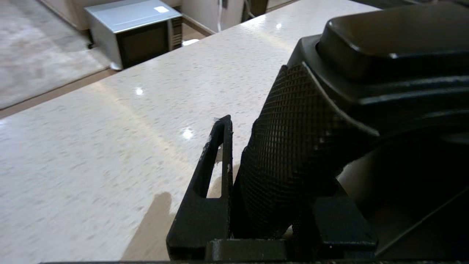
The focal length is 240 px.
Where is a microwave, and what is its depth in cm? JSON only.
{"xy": [136, 26], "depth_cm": 132.8}
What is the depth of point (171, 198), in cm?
20.4
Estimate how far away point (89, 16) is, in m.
1.36
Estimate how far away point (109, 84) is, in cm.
27.5
